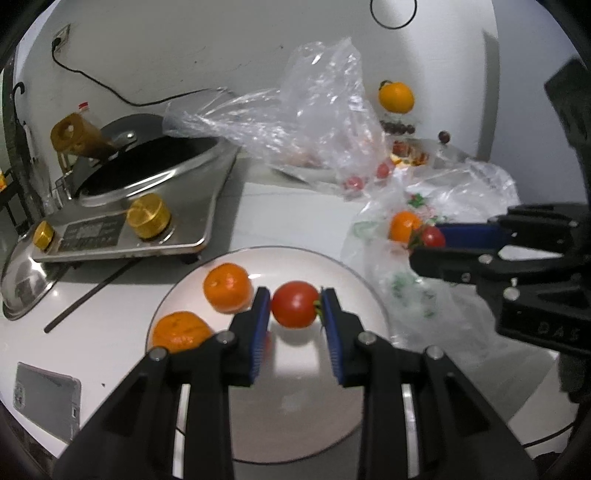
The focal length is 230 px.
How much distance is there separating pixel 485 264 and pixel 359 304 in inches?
4.05

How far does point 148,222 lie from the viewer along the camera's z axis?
15.8 centimetres

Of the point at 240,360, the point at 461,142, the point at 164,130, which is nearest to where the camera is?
the point at 240,360

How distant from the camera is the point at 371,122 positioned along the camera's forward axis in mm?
341

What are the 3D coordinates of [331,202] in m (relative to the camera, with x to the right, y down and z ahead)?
(0.058, -0.054, 0.340)

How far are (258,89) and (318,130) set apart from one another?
0.320 meters

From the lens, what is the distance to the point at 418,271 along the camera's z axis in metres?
0.116

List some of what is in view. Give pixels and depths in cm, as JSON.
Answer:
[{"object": "white plate", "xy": [351, 277], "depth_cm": 17.8}, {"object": "steel cooker", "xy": [148, 207], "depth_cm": 16.2}, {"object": "red tomato", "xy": [294, 305], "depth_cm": 11.3}, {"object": "orange", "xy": [405, 226], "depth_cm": 22.2}]

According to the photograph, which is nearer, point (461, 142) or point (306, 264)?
point (306, 264)

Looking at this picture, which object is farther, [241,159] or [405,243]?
[241,159]

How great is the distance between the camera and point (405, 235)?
22.0 cm

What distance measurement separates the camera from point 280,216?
1.024ft

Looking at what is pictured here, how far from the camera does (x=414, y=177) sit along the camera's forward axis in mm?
275

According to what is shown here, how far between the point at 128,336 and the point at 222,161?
24.1cm

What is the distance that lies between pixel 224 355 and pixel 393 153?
549 millimetres

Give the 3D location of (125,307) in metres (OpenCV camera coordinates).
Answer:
(-0.182, 0.075, 0.186)

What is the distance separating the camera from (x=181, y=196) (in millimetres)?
206

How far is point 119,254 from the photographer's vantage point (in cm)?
16.7
